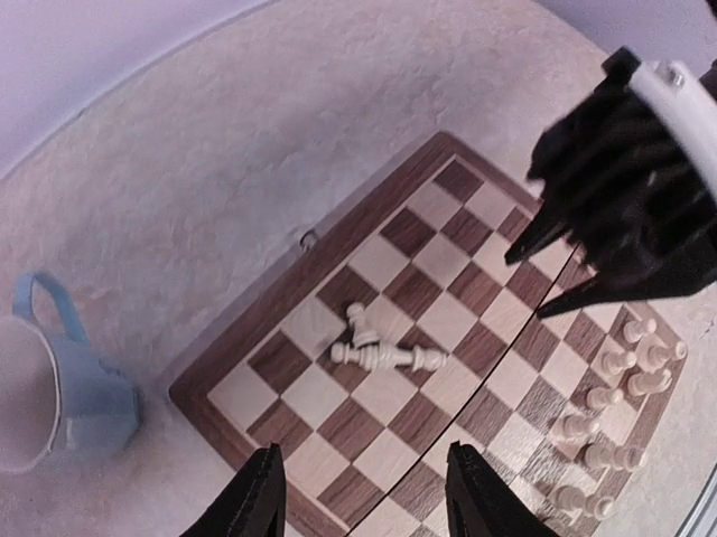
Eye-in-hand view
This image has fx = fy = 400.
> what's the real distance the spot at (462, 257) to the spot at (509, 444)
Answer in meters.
~0.130 m
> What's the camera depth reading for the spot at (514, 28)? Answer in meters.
~0.415 m
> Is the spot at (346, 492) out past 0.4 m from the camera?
No
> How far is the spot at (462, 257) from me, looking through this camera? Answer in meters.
~0.267 m
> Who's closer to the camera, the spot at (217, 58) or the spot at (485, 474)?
The spot at (485, 474)
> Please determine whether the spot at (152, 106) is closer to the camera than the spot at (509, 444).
No
